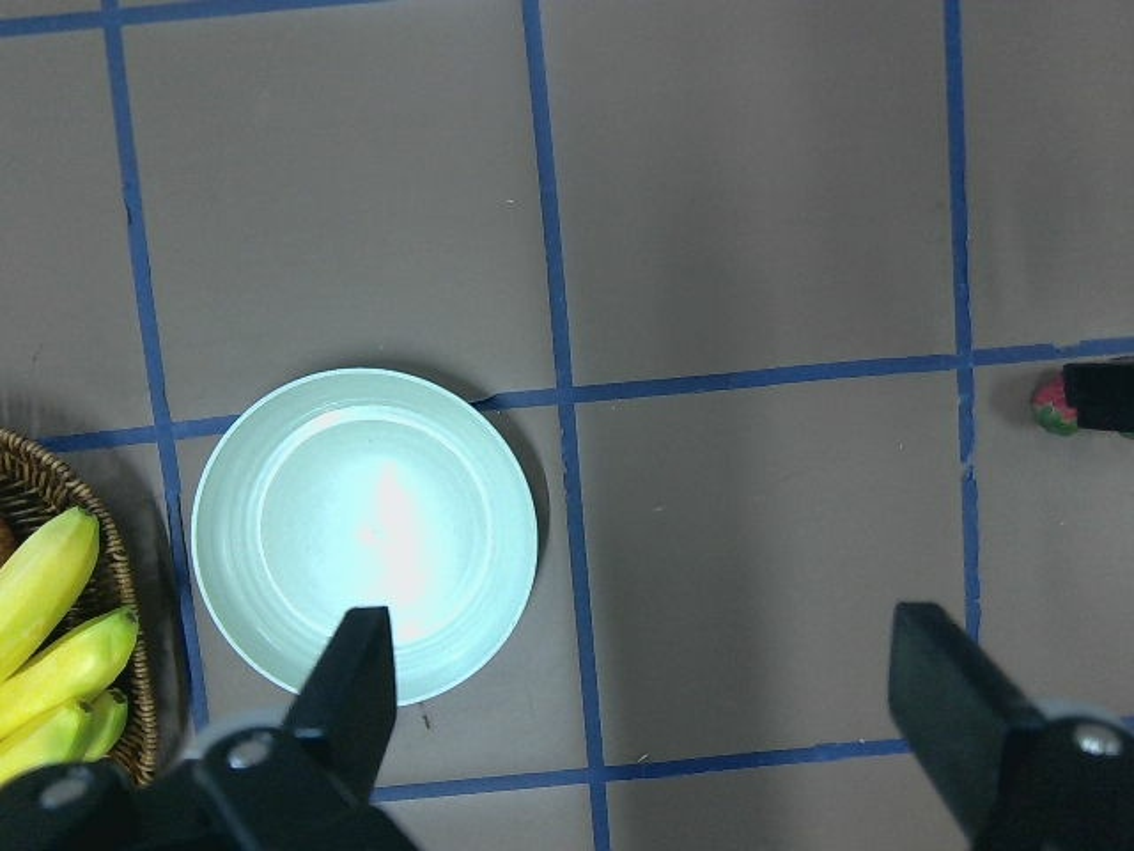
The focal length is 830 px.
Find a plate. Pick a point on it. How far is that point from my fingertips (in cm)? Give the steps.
Where the fingertips would meet: pixel (640, 623), depth: about 15.9 cm
Plate: pixel (360, 488), depth: about 48.9 cm
Forward = object depth - fingertip depth = 48.9 - 15.9 = 33.0 cm
Right of the fingertips: about -14.2 cm
Down from the fingertips: about 0.0 cm
Total distance = sqrt(forward^2 + right^2 + down^2) = sqrt(33.0^2 + (-14.2)^2 + 0.0^2) = 35.9 cm
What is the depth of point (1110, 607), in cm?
51.1
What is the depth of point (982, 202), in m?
0.485
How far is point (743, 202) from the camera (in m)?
0.482
